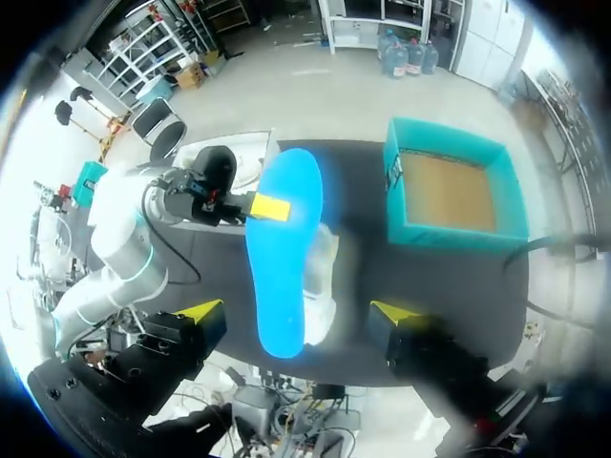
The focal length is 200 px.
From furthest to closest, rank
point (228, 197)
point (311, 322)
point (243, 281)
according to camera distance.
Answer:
point (243, 281)
point (311, 322)
point (228, 197)

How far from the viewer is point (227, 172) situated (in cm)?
27.3

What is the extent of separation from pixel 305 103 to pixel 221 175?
5.896 ft

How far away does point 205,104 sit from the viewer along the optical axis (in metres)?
2.01

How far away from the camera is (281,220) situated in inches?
8.68

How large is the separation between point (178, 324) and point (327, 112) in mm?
1885

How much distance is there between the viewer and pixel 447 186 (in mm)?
469

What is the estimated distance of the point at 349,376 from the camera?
0.42 metres

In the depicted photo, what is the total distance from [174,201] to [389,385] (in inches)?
24.93

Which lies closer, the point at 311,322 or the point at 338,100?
the point at 311,322

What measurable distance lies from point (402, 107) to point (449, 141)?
145.4cm

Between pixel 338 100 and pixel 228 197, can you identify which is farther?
pixel 338 100

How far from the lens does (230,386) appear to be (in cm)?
118.0

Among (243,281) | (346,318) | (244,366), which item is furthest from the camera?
(244,366)

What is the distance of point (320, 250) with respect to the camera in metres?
0.43

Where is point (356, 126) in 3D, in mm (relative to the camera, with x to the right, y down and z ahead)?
(476, -876, 1467)

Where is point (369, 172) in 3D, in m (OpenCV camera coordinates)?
(0.203, -0.171, 0.537)

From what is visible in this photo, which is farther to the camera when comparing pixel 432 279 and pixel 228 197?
pixel 432 279

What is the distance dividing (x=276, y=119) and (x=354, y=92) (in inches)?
32.45

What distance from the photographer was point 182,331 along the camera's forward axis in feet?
0.21

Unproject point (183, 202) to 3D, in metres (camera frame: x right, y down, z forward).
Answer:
(-0.151, -0.038, 0.231)

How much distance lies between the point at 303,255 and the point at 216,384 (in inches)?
68.10

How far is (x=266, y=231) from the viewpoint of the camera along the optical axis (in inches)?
8.93
